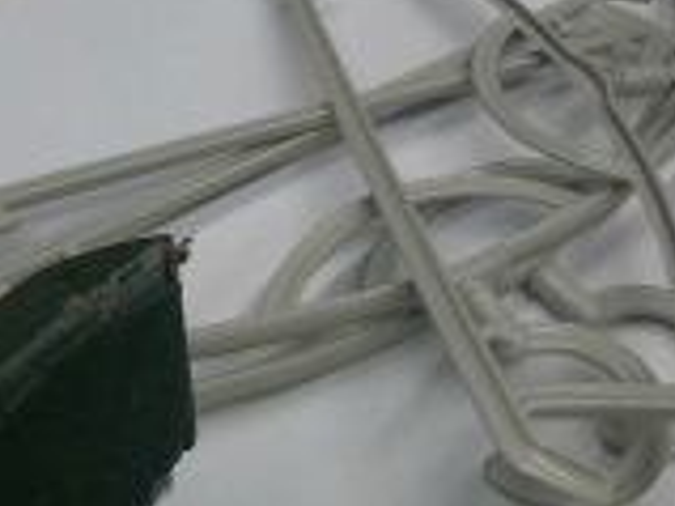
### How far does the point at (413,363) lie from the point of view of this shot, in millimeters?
300

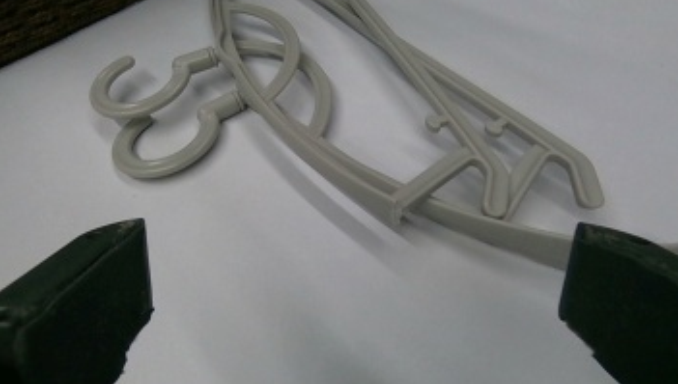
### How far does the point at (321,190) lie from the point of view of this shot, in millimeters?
218

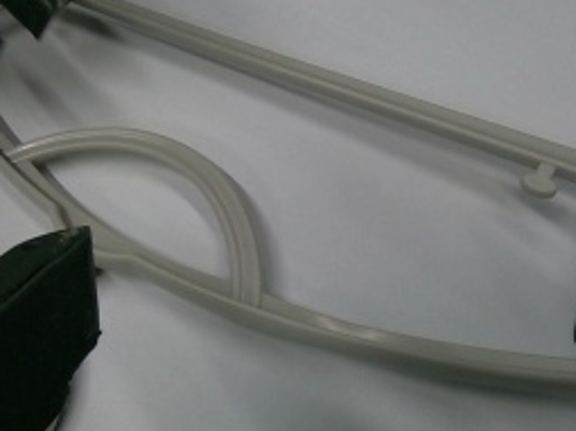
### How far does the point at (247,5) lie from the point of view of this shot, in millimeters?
237

